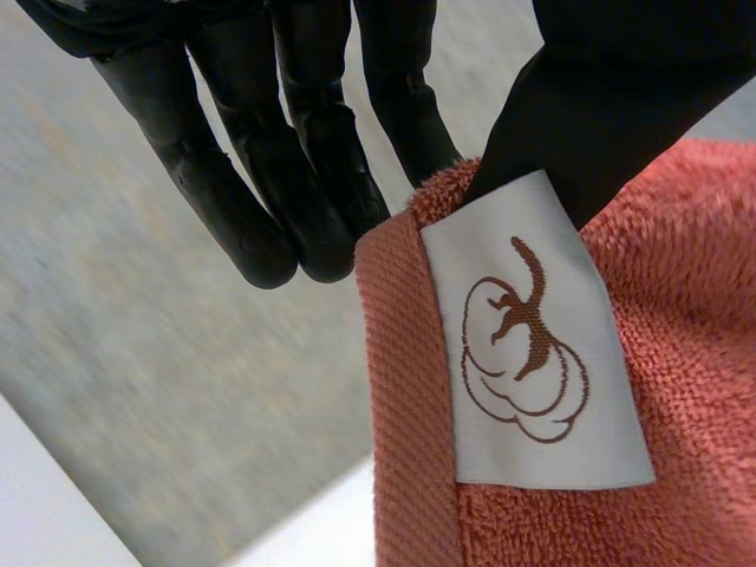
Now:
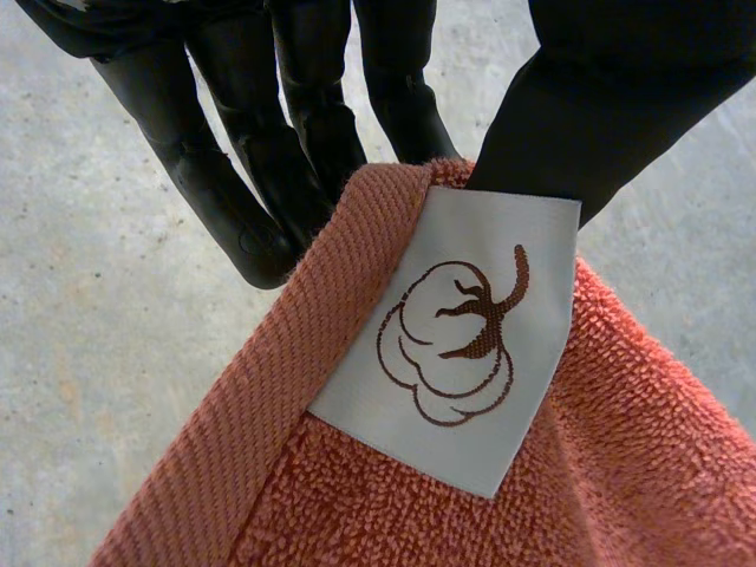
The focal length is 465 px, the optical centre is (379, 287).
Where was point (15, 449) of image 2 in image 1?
[20, 204]
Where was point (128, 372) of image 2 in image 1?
[110, 107]
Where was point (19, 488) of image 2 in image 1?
[41, 240]
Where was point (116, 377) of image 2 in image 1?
[98, 114]
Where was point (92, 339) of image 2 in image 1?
[55, 74]
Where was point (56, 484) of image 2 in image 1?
[76, 233]
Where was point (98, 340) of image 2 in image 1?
[62, 74]
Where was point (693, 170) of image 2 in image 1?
out of view
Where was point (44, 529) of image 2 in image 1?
[82, 275]
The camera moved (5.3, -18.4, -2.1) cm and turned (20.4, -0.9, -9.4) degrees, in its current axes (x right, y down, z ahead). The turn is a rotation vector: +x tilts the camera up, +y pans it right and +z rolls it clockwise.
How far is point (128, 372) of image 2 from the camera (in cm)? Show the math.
Match in image 1: (110, 107)
Lens distortion: small
With the camera's turn undone = (110, 107) rotated by (-20.4, 0.9, 9.4) degrees = (158, 244)
Parallax in y = 244 - 372 = -128 px
Pixels from centre = 244 - 287 = -43 px
Depth = (focal length * move down - pixels from centre * move ahead) / parallax = (465 * (-18.4) - (-43) * (-2.1)) / (-128) = (-8556 - 90.3) / (-128) = -8646.3 / (-128) = 67.5 cm
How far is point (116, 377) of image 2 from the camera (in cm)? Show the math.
Match in image 1: (98, 114)
Lens distortion: small
With the camera's turn undone = (98, 114) rotated by (-20.4, 0.9, 9.4) degrees = (145, 248)
Parallax in y = 248 - 377 = -129 px
Pixels from centre = 248 - 287 = -39 px
Depth = (focal length * move down - pixels from centre * move ahead) / parallax = (465 * (-18.4) - (-39) * (-2.1)) / (-129) = (-8556 - 81.9) / (-129) = -8637.9 / (-129) = 67.0 cm
